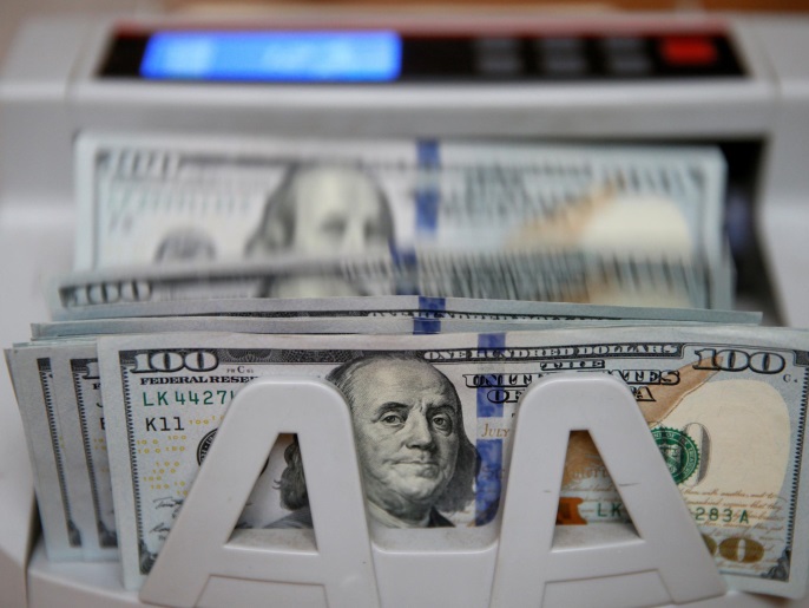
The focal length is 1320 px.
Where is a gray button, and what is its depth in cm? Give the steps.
Pixel: (559, 45)
Edges: (534, 44), (583, 45)
Size in the image = √((583 − 534)² + (45 − 44)²) = 49 px
True size ≈ 1.3 cm
Depth = focal length × true size / size in the image = 1320 × 1.3 / 49 = 35.0 cm
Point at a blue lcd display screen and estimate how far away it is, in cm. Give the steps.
Pixel: (275, 57)
Edges: (143, 57), (400, 57)
Size in the image = 400 − 143 = 257 px
True size ≈ 6.9 cm
Depth = focal length × true size / size in the image = 1320 × 6.9 / 257 = 35.4 cm
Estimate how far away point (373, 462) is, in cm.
28.3
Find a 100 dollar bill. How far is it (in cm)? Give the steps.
Pixel: (389, 283)
Edges: (50, 293), (719, 283)
Size in the image = √((719 − 50)² + (293 − 283)²) = 669 px
True size ≈ 16.4 cm
Depth = focal length × true size / size in the image = 1320 × 16.4 / 669 = 32.4 cm
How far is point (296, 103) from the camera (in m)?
0.341
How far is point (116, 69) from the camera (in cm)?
35.3
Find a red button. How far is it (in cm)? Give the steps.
Pixel: (688, 51)
Edges: (660, 48), (716, 52)
Size in the image = √((716 − 660)² + (52 − 48)²) = 56 px
True size ≈ 1.5 cm
Depth = focal length × true size / size in the image = 1320 × 1.5 / 56 = 35.4 cm
